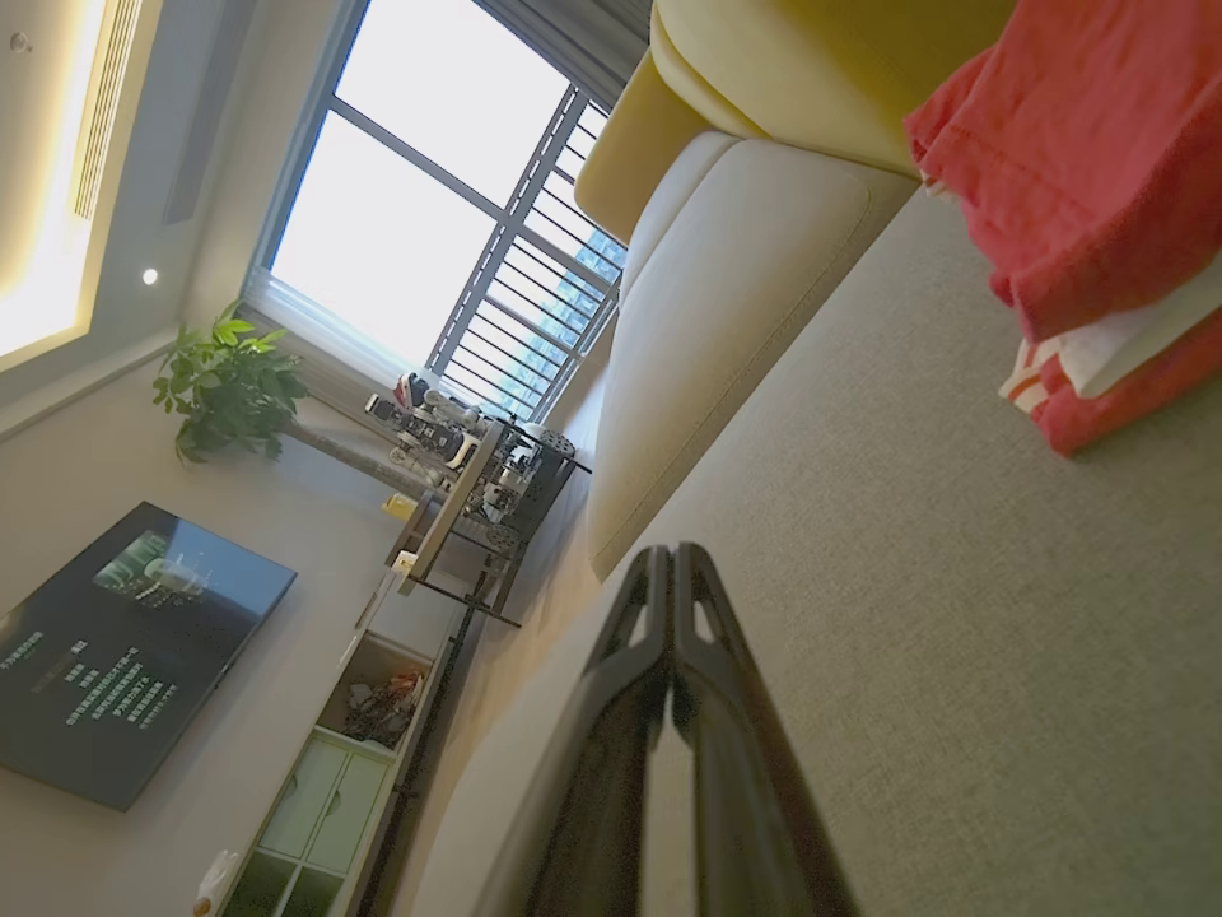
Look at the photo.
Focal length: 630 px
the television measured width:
0.76 m
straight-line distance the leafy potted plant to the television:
1.47 m
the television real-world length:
1.16 m
